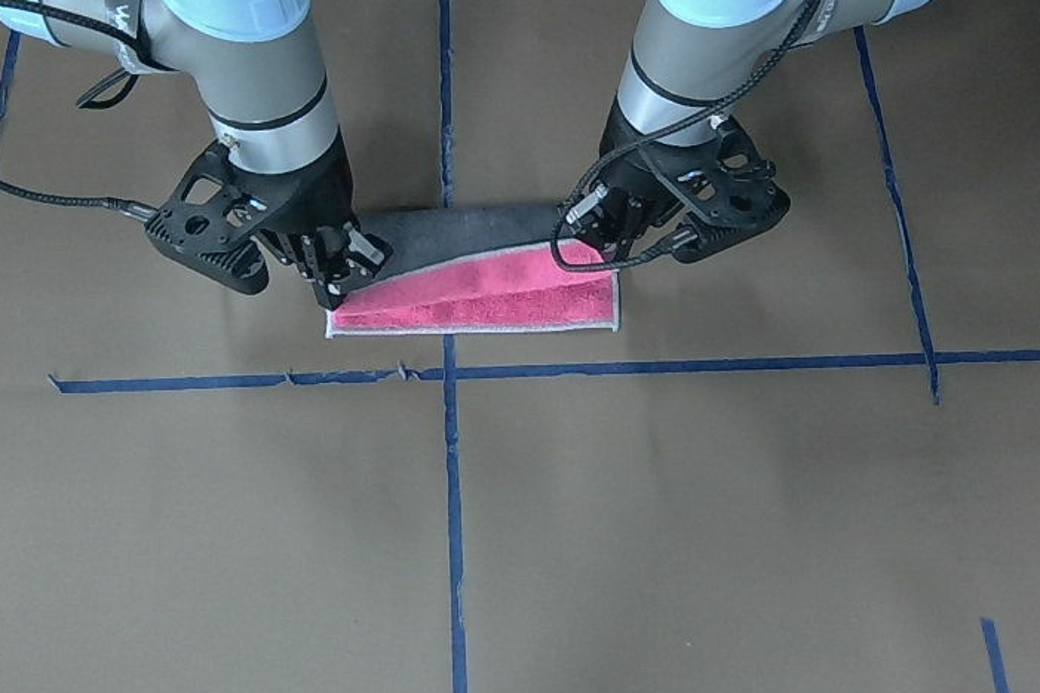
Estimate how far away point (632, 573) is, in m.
0.778
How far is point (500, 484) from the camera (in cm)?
80.1
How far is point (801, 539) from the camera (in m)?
0.792
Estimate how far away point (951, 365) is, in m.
0.854
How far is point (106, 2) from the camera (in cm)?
56.6
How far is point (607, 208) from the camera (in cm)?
73.9
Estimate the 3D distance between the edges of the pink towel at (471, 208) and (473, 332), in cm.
10.6
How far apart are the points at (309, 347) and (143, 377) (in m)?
0.132
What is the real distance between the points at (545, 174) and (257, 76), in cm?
38.1
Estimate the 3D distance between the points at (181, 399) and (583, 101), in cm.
43.7
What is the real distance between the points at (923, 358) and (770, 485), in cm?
17.6
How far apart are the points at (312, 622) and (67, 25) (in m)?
0.449
